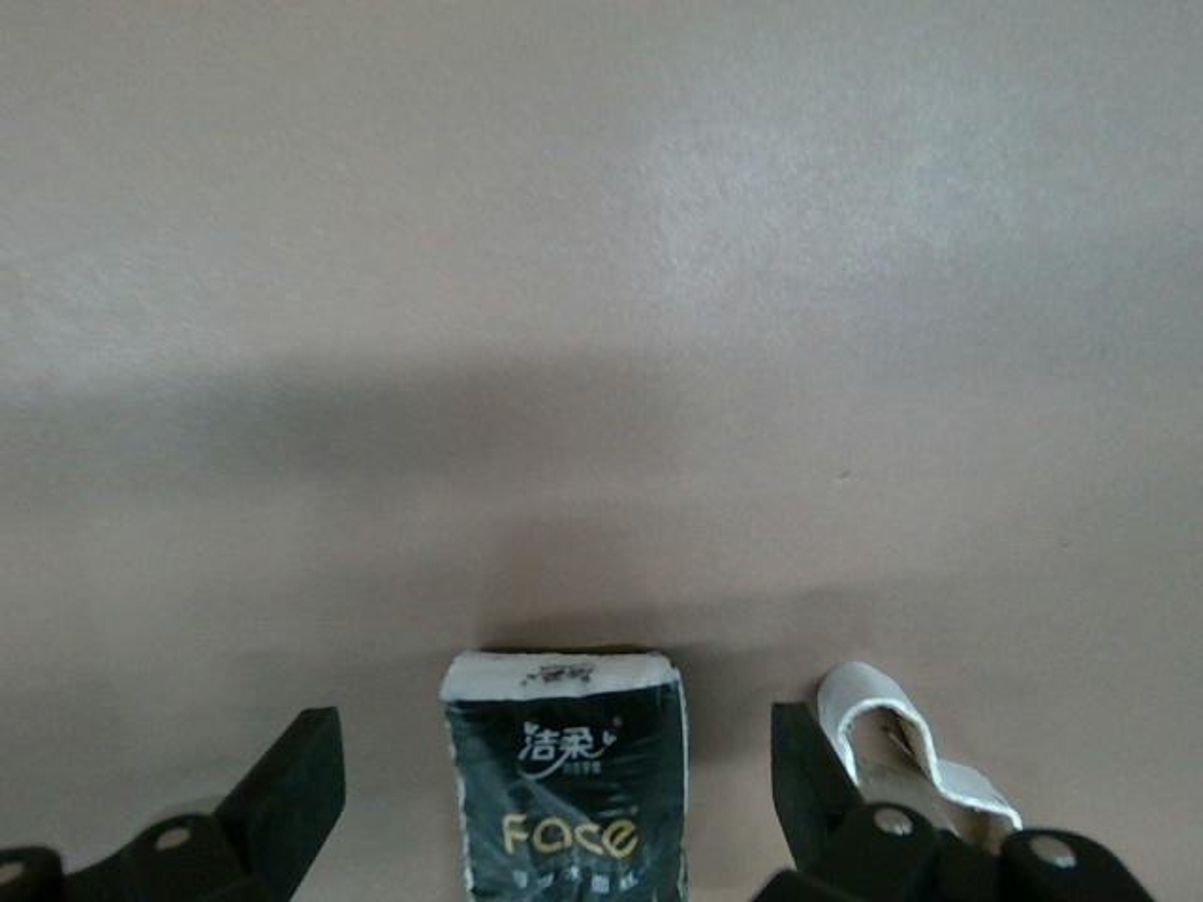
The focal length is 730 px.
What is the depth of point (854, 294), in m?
0.169
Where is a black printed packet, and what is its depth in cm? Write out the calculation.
Location: (564, 790)
Opposite edges: (457, 777), (688, 777)
Size in pixels = 688 - 457 = 231 px
Real size ≈ 5.1 cm
Depth = focal length · real size / size in pixels = 730 · 5.1 / 231 = 16.1 cm
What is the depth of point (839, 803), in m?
0.113
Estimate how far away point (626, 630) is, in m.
0.185
